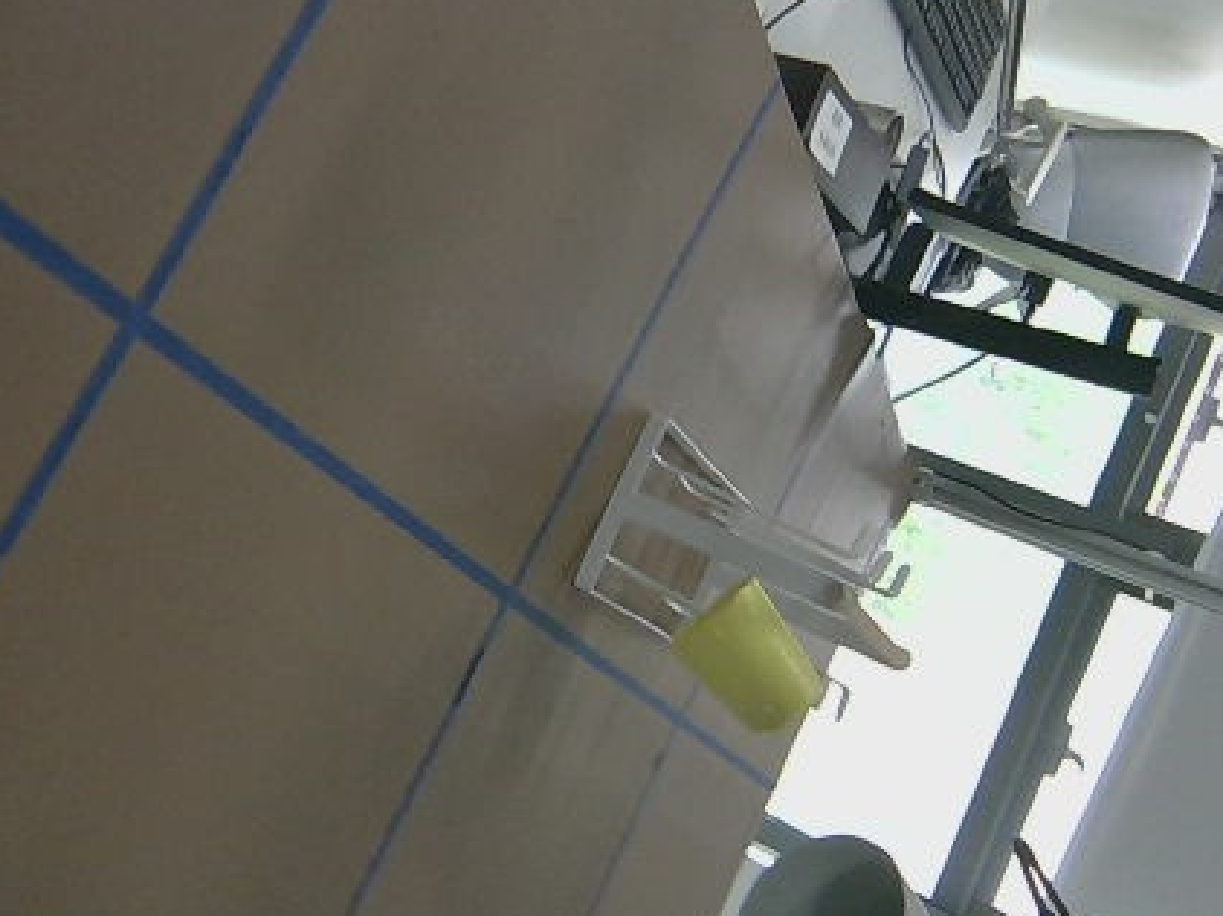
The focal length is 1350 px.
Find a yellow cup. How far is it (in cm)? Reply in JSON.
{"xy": [737, 644], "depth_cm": 86.9}
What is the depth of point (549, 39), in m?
0.694
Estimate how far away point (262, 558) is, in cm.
63.8
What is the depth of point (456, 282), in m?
0.697
